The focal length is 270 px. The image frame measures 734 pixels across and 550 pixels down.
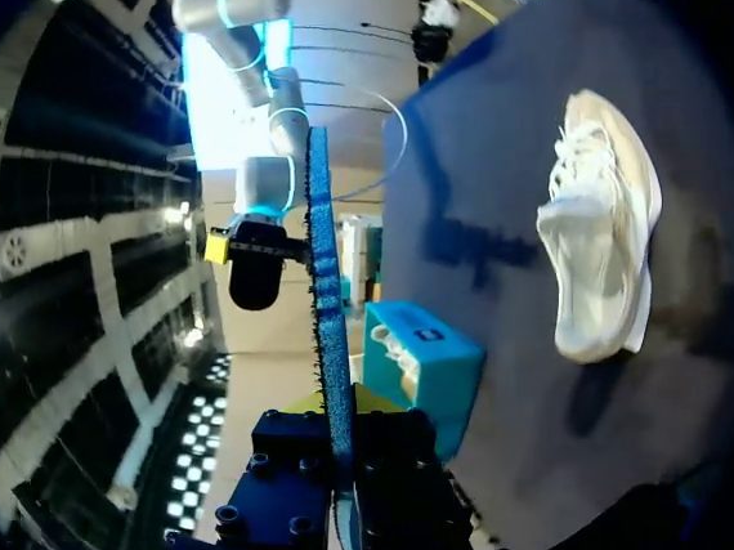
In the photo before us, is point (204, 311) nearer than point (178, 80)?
No

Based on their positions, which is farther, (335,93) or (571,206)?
(335,93)

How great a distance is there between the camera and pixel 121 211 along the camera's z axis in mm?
3230

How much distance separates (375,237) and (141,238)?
479.7 cm

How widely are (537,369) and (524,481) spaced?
0.204 meters

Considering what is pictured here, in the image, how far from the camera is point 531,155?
0.331m

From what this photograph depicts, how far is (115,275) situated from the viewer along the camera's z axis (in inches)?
125.10

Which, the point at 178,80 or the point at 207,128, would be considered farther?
the point at 178,80

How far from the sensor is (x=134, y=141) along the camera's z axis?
10.321ft

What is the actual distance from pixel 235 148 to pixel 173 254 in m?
4.929

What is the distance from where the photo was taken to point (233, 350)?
2643 millimetres

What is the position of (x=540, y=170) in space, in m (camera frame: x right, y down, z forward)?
(0.256, -0.152, 0.319)

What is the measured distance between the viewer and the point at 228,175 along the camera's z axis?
6.278ft

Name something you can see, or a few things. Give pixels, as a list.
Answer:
- insole (323, 300)
- sneaker (602, 260)

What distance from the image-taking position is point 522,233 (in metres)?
0.372

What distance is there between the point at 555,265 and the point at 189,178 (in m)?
6.886

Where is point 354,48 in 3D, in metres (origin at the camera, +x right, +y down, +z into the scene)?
(-0.059, -1.911, 1.705)

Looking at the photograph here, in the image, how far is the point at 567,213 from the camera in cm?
15.7
